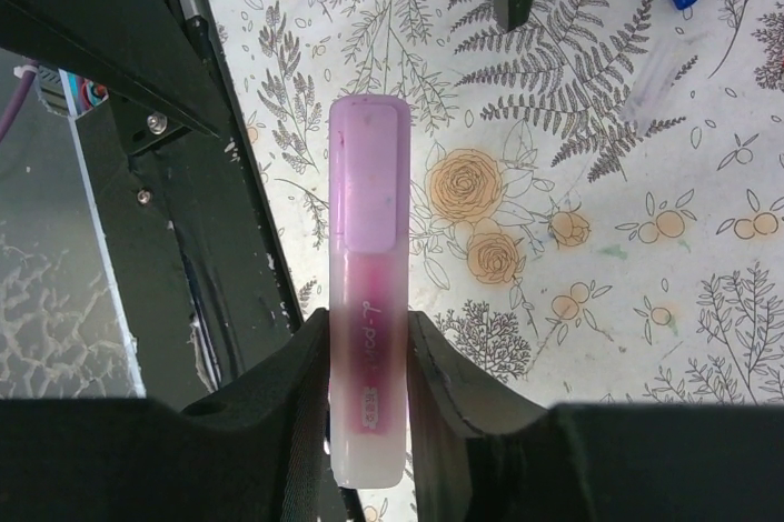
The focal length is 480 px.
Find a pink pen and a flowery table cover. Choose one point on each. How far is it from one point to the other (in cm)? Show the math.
Pink pen: pixel (370, 119), depth ≈ 13.2 cm
Flowery table cover: pixel (626, 254), depth ≈ 22.7 cm
Difference across the image ≈ 12.6 cm
Depth difference = 22.7 − 13.2 = 9.5 cm
Straight-line distance = √(difference across the image² + depth difference²) = √(12.6² + 9.5²) = 15.8 cm
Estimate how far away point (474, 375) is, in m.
0.092
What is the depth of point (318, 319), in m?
0.132
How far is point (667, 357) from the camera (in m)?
0.221
